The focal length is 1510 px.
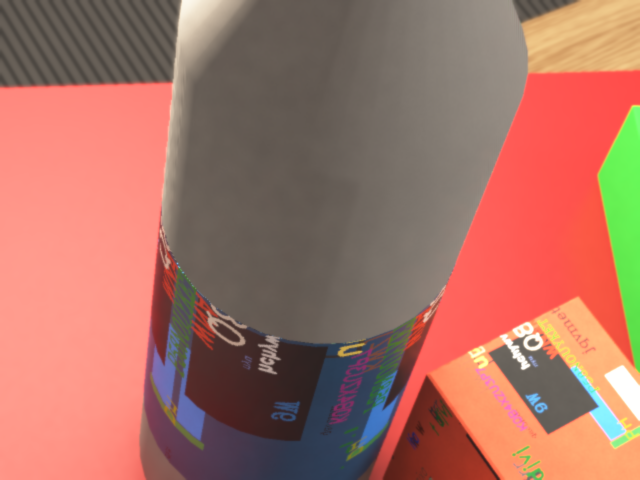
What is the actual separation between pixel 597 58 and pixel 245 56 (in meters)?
1.044

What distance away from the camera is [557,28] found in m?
1.364

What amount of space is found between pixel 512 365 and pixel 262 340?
11.7 centimetres

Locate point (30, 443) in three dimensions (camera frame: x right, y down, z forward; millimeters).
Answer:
(-106, 75, 556)

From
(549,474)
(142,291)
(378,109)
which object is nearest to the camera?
(378,109)

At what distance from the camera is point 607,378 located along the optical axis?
1.661 ft

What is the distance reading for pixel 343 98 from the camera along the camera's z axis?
34.3 cm

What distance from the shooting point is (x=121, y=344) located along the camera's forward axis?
1.914ft

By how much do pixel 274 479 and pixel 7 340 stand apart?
141mm

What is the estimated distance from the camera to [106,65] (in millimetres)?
2391

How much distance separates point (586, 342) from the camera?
20.20 inches

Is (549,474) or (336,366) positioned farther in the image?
(549,474)

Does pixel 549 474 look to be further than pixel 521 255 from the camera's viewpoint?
No

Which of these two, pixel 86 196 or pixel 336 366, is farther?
pixel 86 196

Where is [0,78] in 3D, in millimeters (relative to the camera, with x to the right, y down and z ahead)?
(-495, -250, 2347)

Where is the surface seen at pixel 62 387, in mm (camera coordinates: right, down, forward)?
(-97, 56, 570)

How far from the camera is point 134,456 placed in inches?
21.99

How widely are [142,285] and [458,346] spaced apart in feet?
0.420

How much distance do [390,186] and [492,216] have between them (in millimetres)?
292

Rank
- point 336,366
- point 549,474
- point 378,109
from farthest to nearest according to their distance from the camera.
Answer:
point 549,474, point 336,366, point 378,109

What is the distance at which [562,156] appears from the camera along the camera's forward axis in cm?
66.6

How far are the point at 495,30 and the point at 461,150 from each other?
0.096 ft

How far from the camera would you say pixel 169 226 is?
42.1 cm
